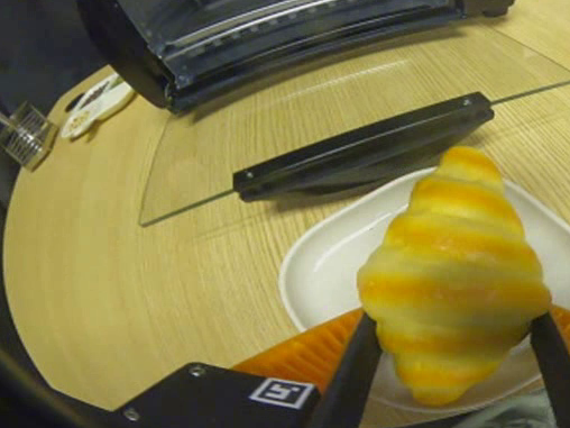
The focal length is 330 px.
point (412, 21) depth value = 0.292 meters
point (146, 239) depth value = 0.263 meters
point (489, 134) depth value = 0.182 meters
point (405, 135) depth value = 0.186 meters
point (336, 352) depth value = 0.114 meters
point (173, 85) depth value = 0.334 meters
